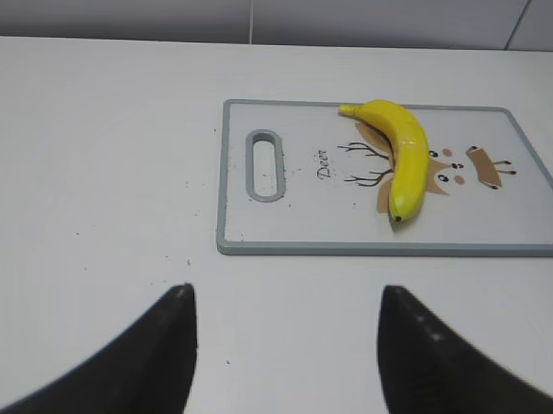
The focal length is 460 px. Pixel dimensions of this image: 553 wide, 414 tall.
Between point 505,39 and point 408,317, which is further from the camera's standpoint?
point 505,39

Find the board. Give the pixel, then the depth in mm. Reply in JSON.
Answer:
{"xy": [541, 219], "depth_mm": 468}

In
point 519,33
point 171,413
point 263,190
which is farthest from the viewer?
point 519,33

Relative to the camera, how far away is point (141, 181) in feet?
1.532

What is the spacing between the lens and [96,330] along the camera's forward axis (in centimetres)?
36.4

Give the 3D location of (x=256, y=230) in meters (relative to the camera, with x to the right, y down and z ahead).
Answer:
(-0.019, 0.022, 0.433)

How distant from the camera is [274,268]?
412 millimetres

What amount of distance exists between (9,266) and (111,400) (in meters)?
0.381

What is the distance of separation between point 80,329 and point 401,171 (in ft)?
1.046

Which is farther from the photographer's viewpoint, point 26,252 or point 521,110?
point 521,110

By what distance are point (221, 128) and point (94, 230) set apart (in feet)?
0.599

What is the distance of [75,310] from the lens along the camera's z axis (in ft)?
1.223

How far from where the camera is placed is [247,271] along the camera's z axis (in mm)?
409

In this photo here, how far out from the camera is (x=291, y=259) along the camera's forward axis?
1.377 ft

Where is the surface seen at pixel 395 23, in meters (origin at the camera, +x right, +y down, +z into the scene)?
(0.170, -0.263, 0.659)

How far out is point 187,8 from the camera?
631 millimetres

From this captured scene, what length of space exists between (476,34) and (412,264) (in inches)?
16.93

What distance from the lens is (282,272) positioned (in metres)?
0.411
